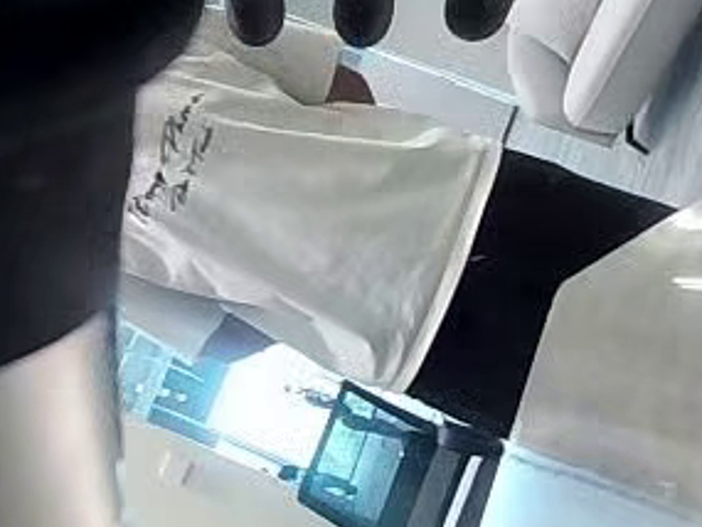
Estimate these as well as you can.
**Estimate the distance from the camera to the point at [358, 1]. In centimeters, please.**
It's roughly 18.5 cm from the lens.

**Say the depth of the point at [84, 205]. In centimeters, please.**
Close to 6.2 cm.

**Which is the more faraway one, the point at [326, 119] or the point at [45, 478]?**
The point at [326, 119] is more distant.

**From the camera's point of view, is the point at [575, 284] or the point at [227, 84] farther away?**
The point at [227, 84] lies farther out.

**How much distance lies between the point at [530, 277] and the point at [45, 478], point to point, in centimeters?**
Close to 84.7 cm.

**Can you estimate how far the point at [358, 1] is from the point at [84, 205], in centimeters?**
Close to 14.1 cm.

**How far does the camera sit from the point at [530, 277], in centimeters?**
That's 88.5 cm.

